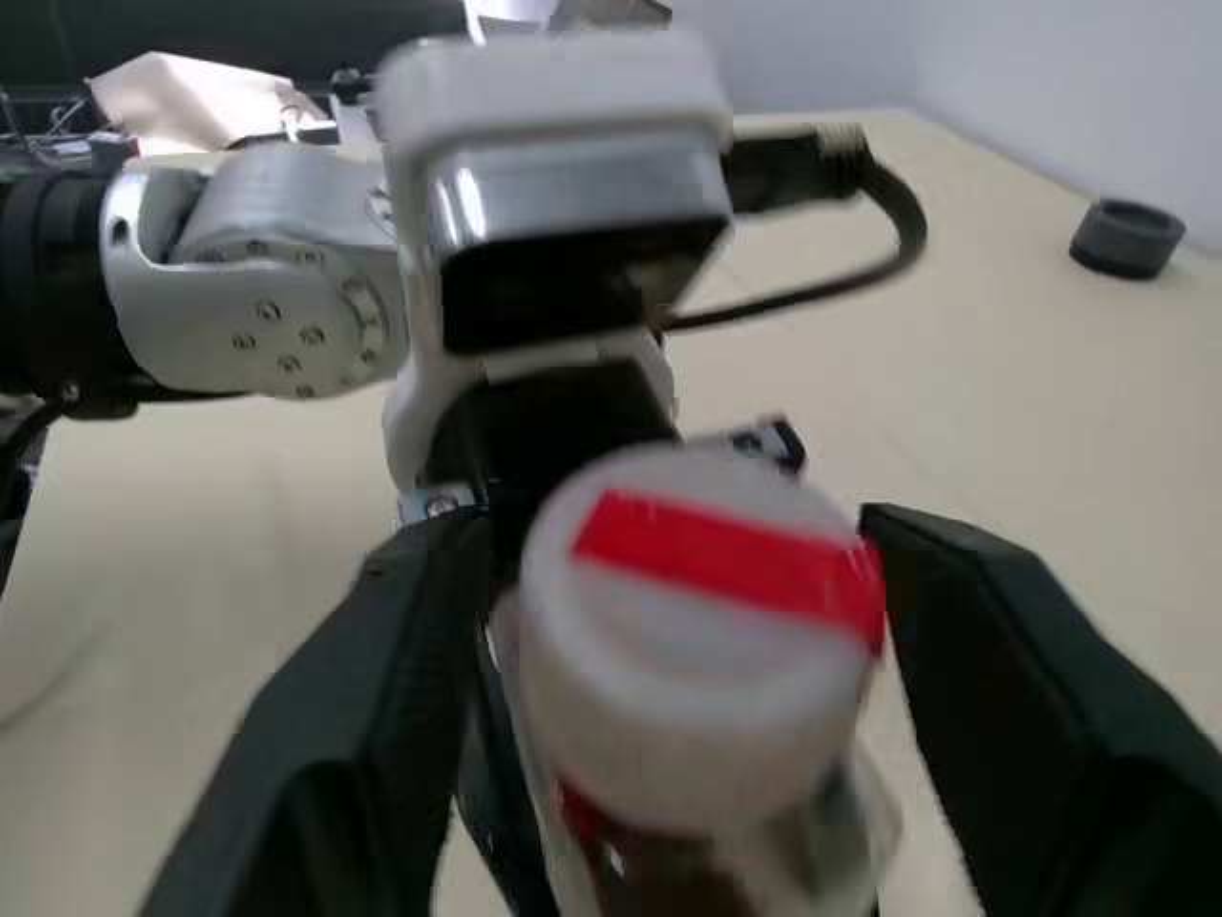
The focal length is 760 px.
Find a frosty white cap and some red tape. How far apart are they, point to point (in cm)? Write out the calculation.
Frosty white cap: pixel (701, 593), depth ≈ 8.1 cm
Red tape: pixel (795, 574), depth ≈ 8.3 cm
Offset in the image plane ≈ 1.1 cm
Depth offset = 8.3 - 8.1 = 0.2 cm
Straight-line distance = sqrt(offset in the image plane^2 + depth offset^2) = sqrt(1.1^2 + 0.2^2) = 1.1 cm
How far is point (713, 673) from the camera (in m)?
0.077
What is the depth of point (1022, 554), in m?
0.079
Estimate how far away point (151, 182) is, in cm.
18.4
